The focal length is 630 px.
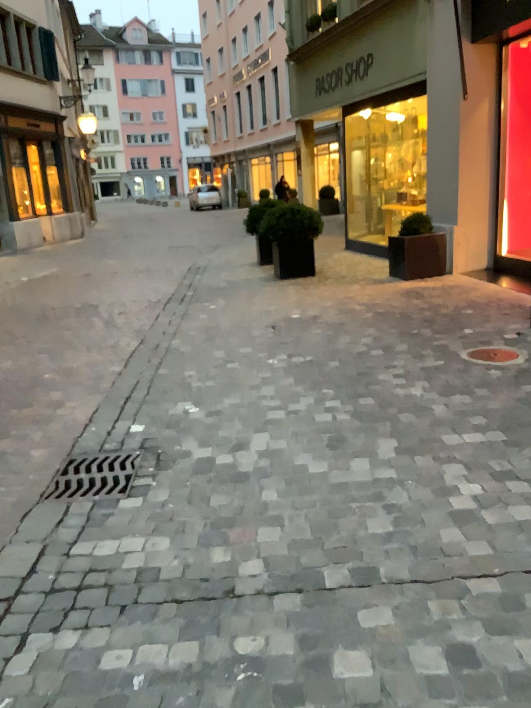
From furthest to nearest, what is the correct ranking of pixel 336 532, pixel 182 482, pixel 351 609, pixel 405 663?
pixel 182 482
pixel 336 532
pixel 351 609
pixel 405 663

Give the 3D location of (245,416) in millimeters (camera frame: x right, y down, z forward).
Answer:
(-115, 355, 3558)

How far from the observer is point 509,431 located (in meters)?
3.06

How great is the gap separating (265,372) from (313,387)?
0.48 metres

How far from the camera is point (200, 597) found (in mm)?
2043

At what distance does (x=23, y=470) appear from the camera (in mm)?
3073

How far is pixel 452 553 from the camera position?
2162 millimetres

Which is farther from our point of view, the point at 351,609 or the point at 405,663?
the point at 351,609

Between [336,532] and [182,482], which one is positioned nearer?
[336,532]

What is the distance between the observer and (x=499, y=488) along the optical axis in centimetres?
255

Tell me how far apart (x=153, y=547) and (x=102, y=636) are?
18.5 inches

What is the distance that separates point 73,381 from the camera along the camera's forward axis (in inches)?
172

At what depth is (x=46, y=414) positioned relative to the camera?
379 cm

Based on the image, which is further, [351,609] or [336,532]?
[336,532]

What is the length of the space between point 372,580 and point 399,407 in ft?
5.17

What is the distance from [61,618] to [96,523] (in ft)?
1.90

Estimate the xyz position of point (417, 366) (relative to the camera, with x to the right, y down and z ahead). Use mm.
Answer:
(1015, 84, 4210)

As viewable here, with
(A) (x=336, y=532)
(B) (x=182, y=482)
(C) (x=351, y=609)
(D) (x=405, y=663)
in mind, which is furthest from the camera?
(B) (x=182, y=482)

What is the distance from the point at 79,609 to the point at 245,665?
0.62 meters

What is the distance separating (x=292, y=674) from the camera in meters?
1.69

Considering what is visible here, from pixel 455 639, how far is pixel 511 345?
3.02 metres

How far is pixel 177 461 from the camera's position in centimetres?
307

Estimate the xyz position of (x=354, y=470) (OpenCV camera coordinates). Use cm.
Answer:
(40, 52, 282)
